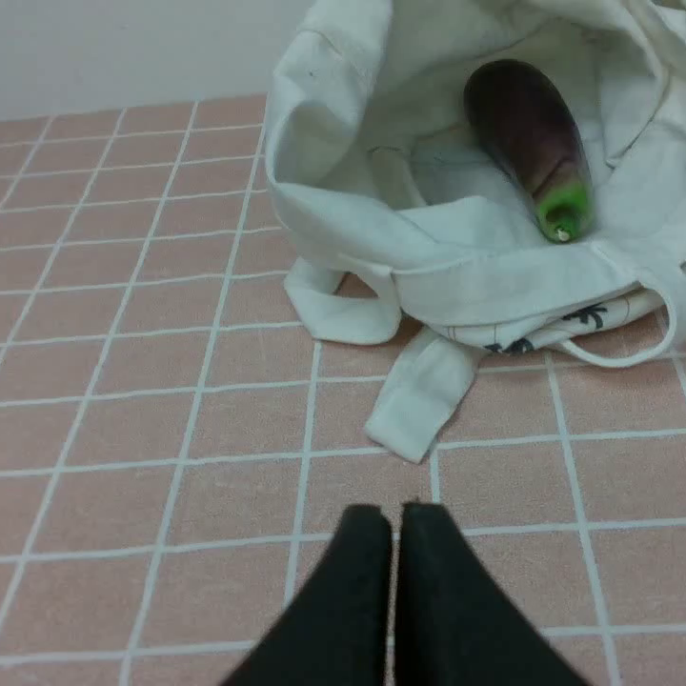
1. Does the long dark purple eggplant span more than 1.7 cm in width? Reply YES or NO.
YES
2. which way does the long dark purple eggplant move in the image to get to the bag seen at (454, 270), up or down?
Down
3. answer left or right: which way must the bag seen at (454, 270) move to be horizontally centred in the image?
Left
